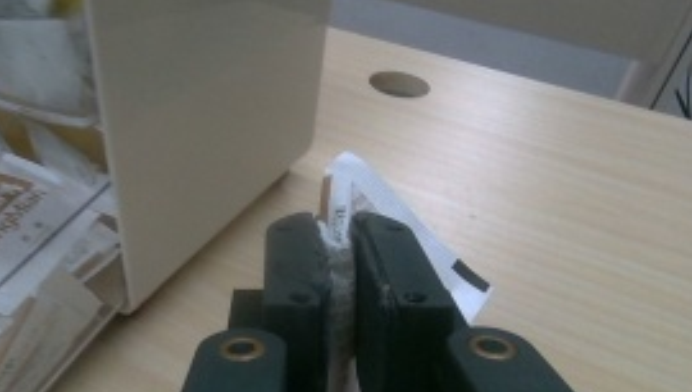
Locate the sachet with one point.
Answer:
(447, 262)

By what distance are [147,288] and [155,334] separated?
0.083 feet

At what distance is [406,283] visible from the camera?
3.23 inches

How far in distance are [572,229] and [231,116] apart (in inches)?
8.44

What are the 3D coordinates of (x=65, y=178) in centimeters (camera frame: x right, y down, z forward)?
(-11.1, -0.7, 21.0)

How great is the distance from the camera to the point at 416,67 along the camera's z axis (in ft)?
1.62

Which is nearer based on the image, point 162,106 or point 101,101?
point 101,101

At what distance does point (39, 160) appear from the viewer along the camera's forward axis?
0.21 metres

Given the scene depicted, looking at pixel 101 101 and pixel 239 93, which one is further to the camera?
pixel 239 93

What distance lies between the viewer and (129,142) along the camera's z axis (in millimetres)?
176

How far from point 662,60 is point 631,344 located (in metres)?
1.40

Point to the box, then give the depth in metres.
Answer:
(201, 78), 0.202 metres

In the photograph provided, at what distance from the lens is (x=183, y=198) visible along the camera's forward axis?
22.0 centimetres

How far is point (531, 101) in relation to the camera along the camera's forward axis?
18.53 inches

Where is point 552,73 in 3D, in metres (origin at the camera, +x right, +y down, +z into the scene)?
(0.557, -0.335, 1.614)

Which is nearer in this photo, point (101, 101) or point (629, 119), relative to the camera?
point (101, 101)

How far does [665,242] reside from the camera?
341 millimetres

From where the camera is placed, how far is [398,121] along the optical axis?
1.353 feet

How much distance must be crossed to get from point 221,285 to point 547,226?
0.630ft
